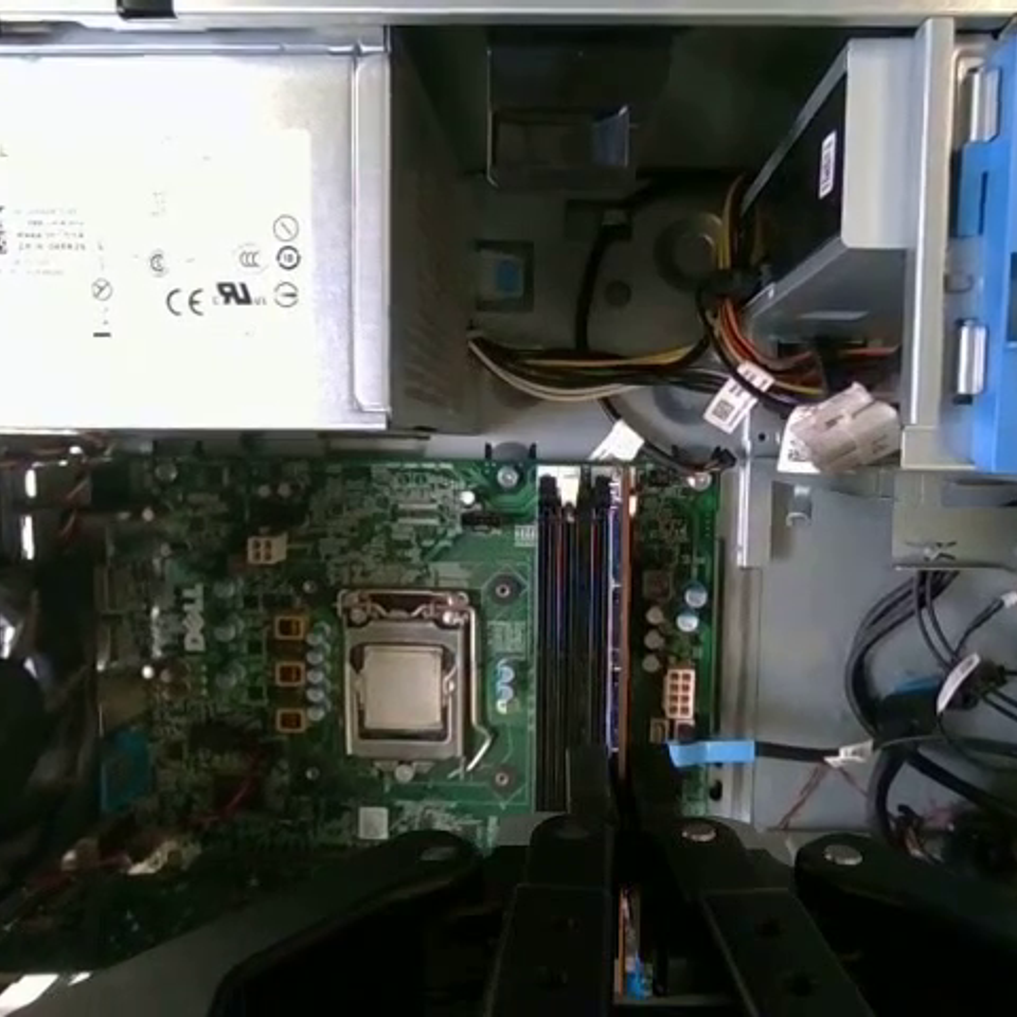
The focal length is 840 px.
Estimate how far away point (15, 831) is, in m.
0.242
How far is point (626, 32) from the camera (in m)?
0.163
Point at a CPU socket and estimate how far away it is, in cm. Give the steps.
Position in the image: (412, 668)
Edge pixels: (405, 593), (414, 760)
Apparent size = √((414 - 405)² + (760 - 593)²) = 167 px
True size ≈ 6.5 cm
Depth = focal length × true size / apparent size = 840 × 6.5 / 167 = 32.7 cm
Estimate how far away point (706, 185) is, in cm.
31.3
